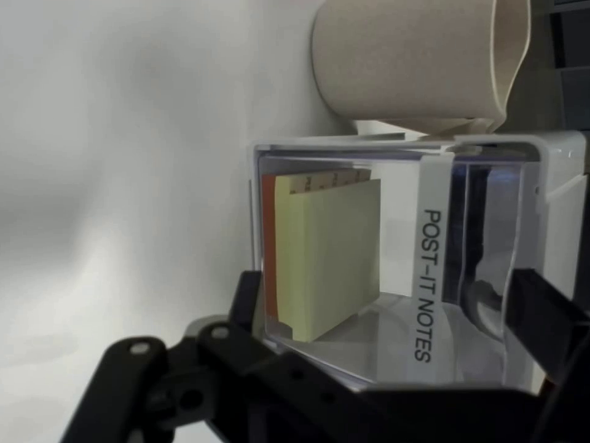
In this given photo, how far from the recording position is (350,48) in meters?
0.243

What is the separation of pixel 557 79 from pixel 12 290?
5.261 meters

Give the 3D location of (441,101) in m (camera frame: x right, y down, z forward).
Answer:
(0.075, -0.062, 0.230)

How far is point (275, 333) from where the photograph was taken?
0.720ft

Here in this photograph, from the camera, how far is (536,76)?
12.484 ft

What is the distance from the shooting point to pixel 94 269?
0.566ft

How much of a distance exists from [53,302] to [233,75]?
12.7 cm

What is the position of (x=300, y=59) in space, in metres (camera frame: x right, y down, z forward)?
(0.003, -0.092, 0.257)

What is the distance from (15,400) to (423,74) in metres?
0.220

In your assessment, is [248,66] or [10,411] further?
[248,66]

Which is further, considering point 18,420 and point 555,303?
point 18,420

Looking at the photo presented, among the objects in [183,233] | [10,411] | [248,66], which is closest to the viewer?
[10,411]

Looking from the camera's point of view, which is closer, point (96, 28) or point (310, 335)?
point (96, 28)

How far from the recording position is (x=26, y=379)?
0.516ft

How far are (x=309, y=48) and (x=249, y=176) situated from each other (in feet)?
0.290

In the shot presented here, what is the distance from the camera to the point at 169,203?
7.75 inches

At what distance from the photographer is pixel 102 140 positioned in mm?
169

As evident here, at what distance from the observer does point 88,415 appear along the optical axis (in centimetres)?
8.7

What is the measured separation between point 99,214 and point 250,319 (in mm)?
83

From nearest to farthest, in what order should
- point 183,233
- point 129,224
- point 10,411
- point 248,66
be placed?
1. point 10,411
2. point 129,224
3. point 183,233
4. point 248,66

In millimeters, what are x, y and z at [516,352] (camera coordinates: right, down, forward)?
(77, 46, 156)

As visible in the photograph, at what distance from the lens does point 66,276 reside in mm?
164

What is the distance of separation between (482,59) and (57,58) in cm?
17.4
